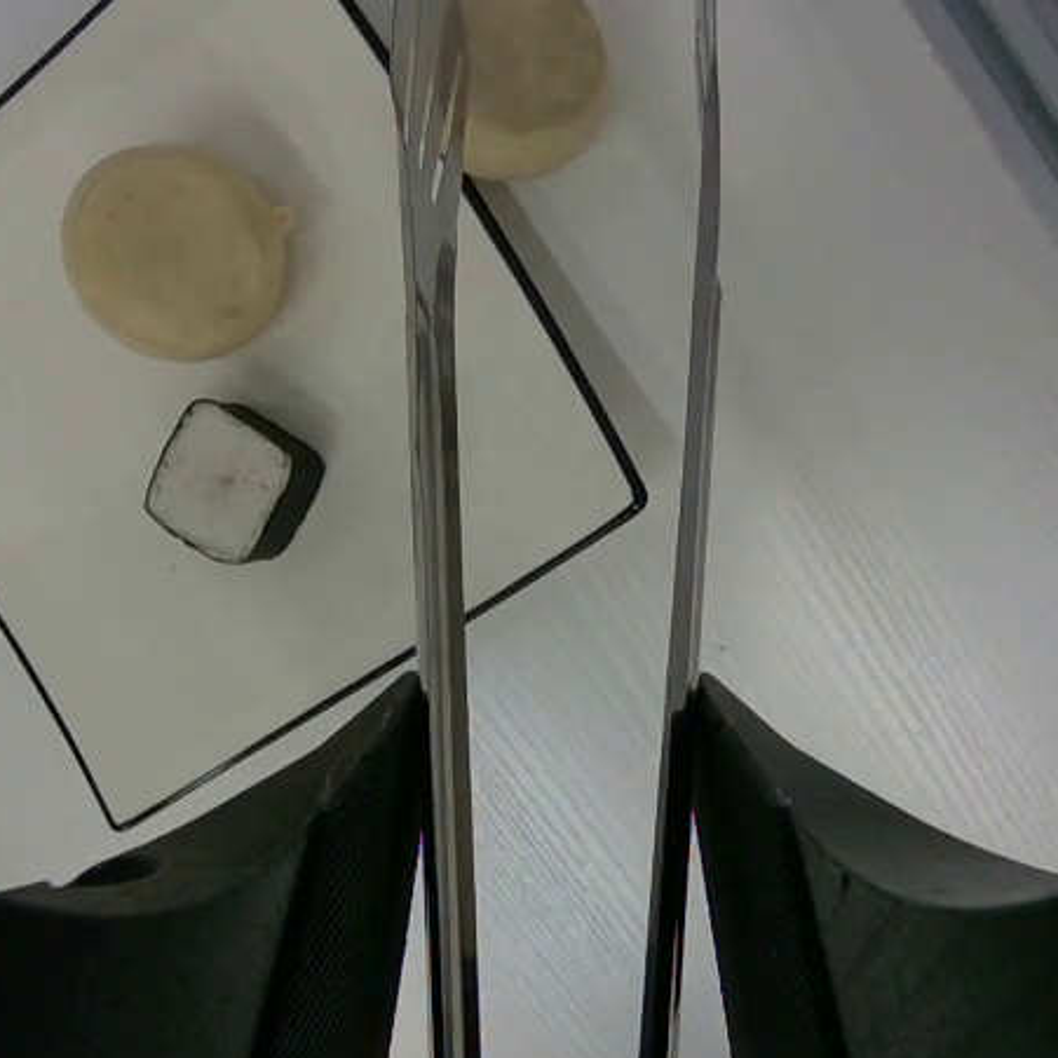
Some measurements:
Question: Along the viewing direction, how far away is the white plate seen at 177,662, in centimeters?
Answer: About 31.4 cm from the camera.

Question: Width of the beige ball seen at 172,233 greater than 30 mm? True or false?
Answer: true

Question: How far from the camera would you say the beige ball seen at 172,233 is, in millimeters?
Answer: Looks like 250 mm.

